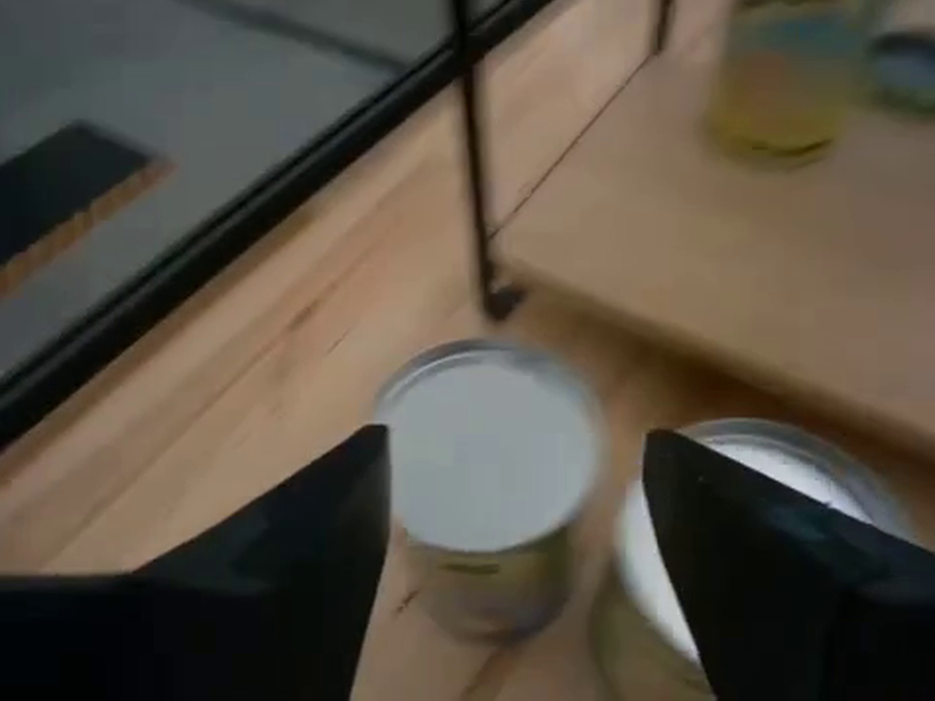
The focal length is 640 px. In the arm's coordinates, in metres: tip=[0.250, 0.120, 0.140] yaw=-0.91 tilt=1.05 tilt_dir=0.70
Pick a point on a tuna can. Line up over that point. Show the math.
Tuna can: at (489, 412)
Spot straight below the gripper: (533, 678)
Error right in the image ≈ -0.009 m
Error up in the image ≈ 0.049 m
Image right, in the arm's axes = (cos(yaw), sin(yaw)) = (cos(-0.91), sin(-0.91)) = (0.614, -0.790)
Image up, in the arm's axes = (-sin(yaw), cos(yaw)) = (0.790, 0.614)
Move = error right * image right + error up * image up = -0.009 * (0.614, -0.790) + 0.049 * (0.790, 0.614) = (0.033, 0.037) m
Goal = tip + move = (0.250, 0.120) + (0.033, 0.037) = (0.283, 0.157) m
Length of the move = sqrt(0.033^2 + 0.037^2) = 0.050 m
Already lined up (within 0.02 m)? 0.050 >= 0.02, so no
